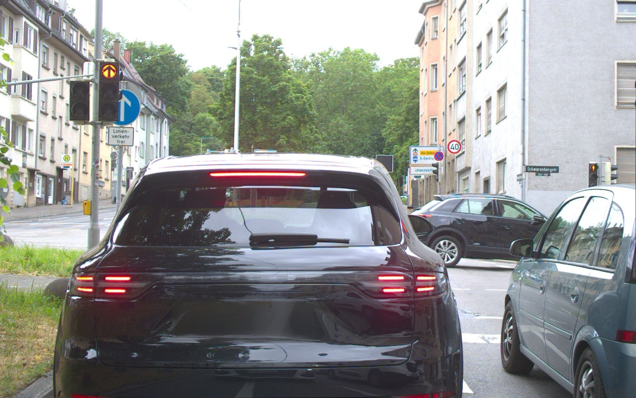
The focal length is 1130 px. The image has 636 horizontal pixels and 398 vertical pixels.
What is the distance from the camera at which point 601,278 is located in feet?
23.6

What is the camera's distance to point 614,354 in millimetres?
6307

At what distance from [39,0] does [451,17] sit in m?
27.6

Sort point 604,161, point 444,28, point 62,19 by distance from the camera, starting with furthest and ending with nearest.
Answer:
point 62,19
point 444,28
point 604,161

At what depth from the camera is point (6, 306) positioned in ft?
36.2

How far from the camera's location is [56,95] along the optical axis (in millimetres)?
75346

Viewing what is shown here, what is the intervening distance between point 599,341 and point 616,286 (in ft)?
1.13

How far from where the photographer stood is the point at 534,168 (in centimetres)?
3444

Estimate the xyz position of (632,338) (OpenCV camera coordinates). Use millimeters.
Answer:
(1727, 776, 6199)

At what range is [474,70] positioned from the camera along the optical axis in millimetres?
54060

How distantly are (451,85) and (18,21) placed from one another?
25.4m

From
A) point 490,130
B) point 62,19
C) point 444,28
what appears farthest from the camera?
point 62,19

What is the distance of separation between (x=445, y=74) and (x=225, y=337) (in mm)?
61150

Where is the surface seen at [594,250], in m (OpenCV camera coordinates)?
(1.72, 0.34, 7.04)

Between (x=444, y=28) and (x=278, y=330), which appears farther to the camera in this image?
(x=444, y=28)

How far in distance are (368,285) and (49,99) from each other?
231 feet

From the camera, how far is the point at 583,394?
7.17 metres

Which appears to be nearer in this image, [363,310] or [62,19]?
[363,310]

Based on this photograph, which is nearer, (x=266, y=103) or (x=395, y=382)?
(x=395, y=382)

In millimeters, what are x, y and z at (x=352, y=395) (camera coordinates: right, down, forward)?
(157, 845, 4813)

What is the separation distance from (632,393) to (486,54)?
43840 mm

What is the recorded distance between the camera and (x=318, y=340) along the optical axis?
488 cm

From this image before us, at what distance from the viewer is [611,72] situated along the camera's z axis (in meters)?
36.1
